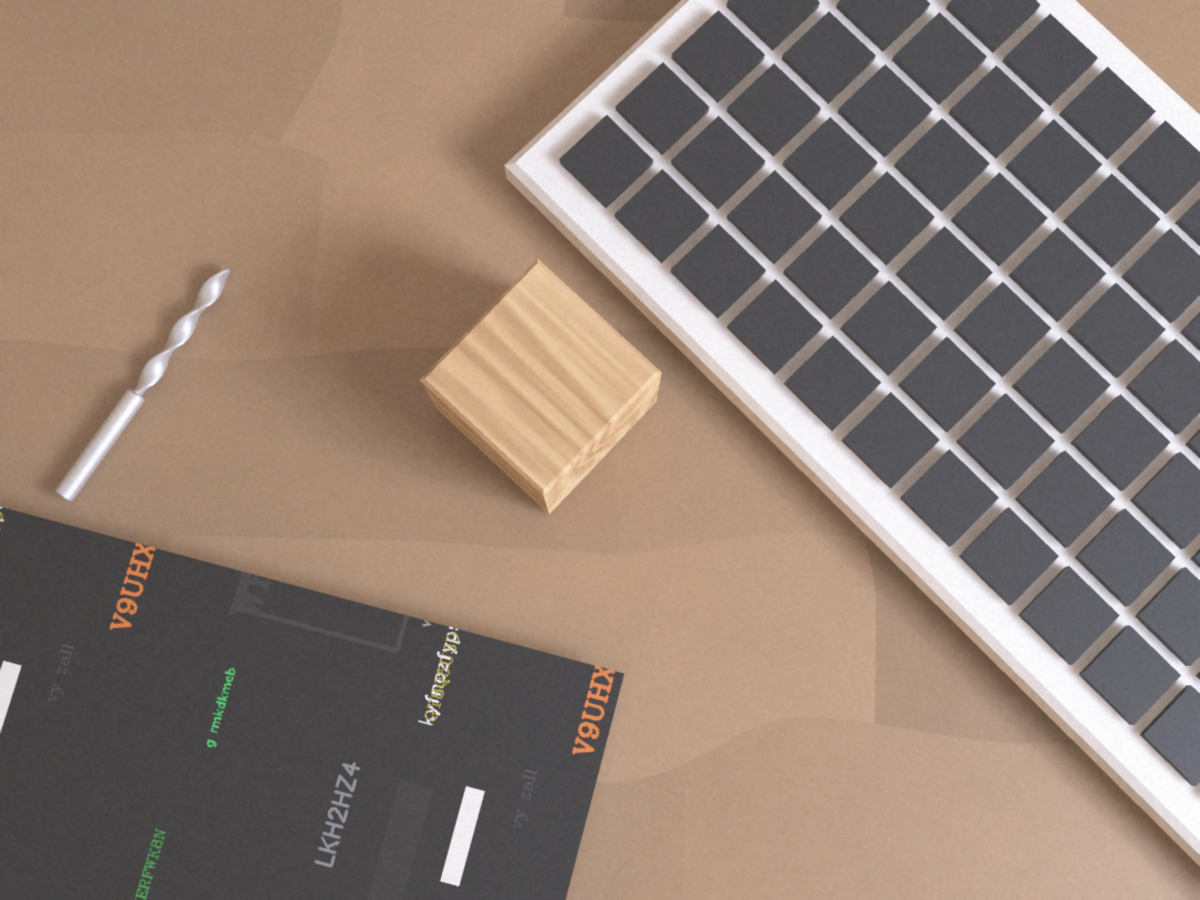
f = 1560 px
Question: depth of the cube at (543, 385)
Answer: 34.5 cm

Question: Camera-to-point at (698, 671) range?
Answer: 37.3 cm

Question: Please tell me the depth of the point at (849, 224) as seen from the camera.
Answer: 37.2 cm

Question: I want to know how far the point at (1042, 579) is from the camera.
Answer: 36.2 cm

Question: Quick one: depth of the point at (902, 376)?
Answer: 36.9 cm

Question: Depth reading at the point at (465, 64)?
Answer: 39.6 cm

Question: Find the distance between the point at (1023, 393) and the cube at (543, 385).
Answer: 11.4 cm

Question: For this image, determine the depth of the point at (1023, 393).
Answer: 36.6 cm

